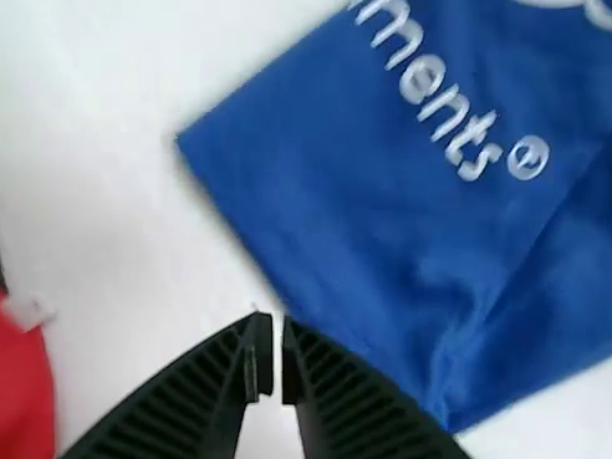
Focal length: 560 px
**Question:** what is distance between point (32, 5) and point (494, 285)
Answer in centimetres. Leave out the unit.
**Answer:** 20.3

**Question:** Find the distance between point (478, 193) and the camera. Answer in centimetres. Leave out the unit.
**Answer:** 20.7

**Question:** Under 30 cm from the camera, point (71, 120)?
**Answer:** yes

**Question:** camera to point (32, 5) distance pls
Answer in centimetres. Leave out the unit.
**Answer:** 21.5

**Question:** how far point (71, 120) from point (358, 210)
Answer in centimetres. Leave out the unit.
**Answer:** 11.8

